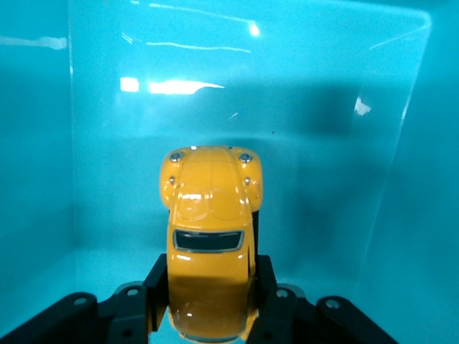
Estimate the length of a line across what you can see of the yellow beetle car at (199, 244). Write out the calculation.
True size ≈ 3.9 cm
Opposite edges: (167, 244), (254, 244)
Size in the image = 254 - 167 = 87 px
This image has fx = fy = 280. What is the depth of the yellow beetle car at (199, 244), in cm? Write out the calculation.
Depth = focal length * true size / size in the image = 280 * 3.9 / 87 = 12.6 cm
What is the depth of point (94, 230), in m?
0.205
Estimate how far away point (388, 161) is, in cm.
19.0
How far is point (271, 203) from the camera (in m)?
0.198
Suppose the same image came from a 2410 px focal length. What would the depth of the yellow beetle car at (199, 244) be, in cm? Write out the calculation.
Depth = focal length * true size / size in the image = 2410 * 3.9 / 87 = 108.0 cm
